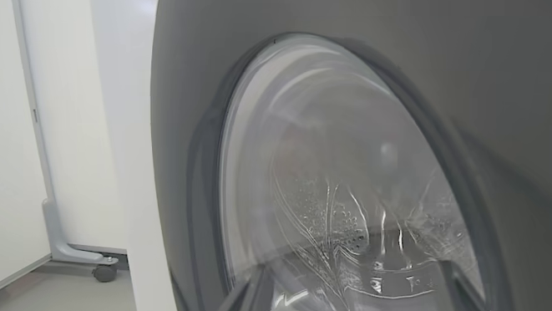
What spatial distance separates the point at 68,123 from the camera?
1232mm

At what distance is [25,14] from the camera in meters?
1.199

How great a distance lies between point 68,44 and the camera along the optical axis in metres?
1.187

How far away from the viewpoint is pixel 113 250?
50.91 inches

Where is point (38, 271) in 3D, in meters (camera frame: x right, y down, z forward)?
(-0.716, 0.355, 1.309)

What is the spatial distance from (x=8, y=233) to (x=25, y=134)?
267 millimetres

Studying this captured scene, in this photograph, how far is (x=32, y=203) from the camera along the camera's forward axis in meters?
1.230

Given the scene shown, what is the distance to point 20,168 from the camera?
119.3 cm

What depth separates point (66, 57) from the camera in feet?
3.916

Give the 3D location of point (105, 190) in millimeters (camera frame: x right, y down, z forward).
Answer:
(-477, 106, 1244)

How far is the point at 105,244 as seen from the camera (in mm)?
1289

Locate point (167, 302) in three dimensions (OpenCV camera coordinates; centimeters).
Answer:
(-13.2, 17.7, 49.7)

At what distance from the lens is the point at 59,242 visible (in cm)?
130.0
